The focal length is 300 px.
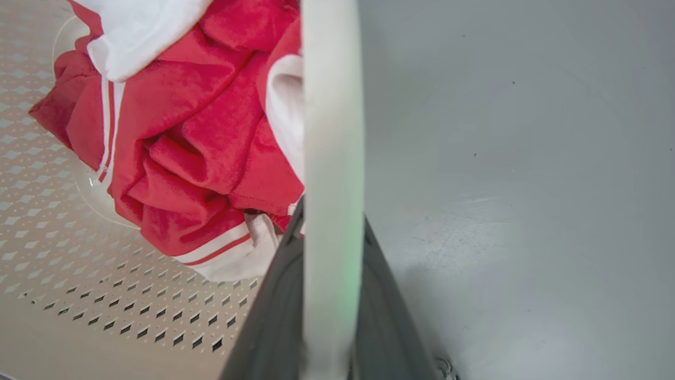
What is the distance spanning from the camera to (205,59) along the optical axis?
0.526 ft

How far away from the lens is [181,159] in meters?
0.167

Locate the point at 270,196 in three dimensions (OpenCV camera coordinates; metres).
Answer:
(-0.043, 0.004, 0.184)

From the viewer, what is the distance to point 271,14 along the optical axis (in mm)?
158

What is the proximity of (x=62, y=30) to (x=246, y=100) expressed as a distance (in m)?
0.227

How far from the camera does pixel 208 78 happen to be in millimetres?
162

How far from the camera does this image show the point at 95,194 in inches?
10.39

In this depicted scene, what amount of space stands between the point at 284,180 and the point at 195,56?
8.7cm

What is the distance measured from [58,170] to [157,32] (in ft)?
0.644

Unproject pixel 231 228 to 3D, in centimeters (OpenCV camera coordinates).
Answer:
(-7.0, 2.5, 19.0)

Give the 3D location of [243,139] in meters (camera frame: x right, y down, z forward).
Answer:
(-0.056, -0.030, 0.170)

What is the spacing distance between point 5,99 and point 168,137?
18.5cm

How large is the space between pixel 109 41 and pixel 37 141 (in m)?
0.159

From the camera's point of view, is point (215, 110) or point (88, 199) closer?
point (215, 110)

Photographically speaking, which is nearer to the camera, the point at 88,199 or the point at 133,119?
the point at 133,119

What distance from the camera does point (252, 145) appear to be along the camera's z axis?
17.5 centimetres

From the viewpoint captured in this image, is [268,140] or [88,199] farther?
[88,199]

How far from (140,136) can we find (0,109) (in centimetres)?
17.4

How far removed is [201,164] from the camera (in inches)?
6.73

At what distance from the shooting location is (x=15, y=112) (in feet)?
0.731

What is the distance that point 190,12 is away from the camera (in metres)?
0.148
